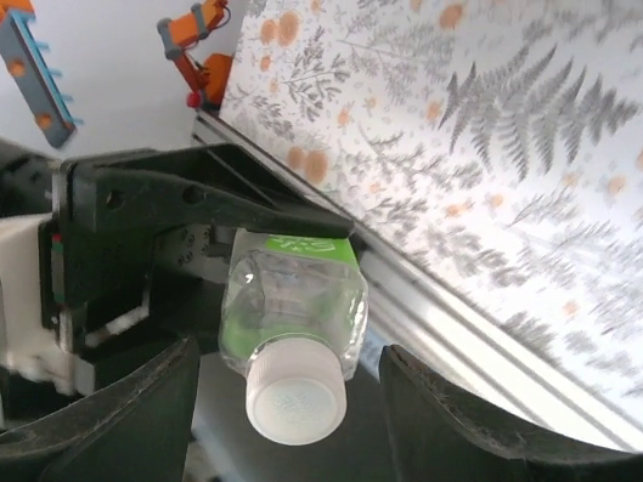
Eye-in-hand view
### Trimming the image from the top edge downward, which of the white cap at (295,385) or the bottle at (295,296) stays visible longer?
The white cap

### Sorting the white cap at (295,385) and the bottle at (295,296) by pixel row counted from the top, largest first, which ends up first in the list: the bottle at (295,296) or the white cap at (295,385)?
The white cap

